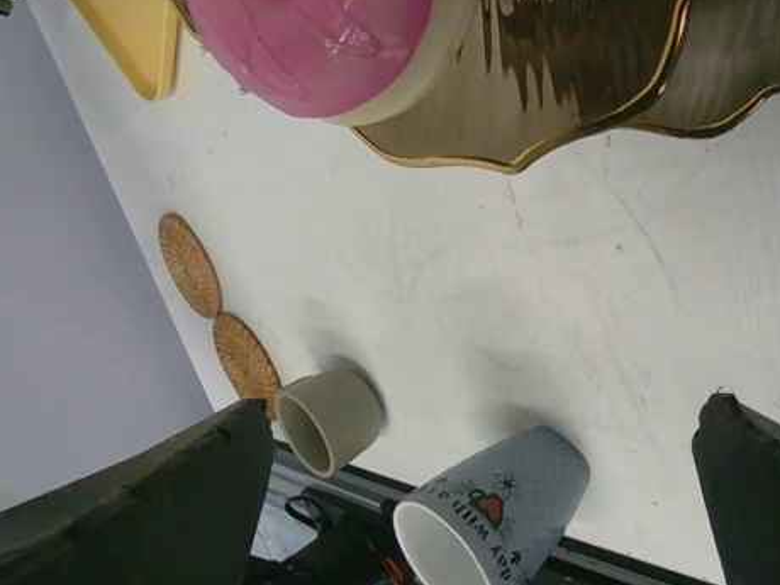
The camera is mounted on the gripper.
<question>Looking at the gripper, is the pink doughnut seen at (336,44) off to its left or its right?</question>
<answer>Left.</answer>
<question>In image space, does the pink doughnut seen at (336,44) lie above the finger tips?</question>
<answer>Yes.</answer>
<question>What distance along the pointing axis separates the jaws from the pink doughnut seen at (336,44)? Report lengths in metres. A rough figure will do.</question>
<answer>~0.04 meters.</answer>
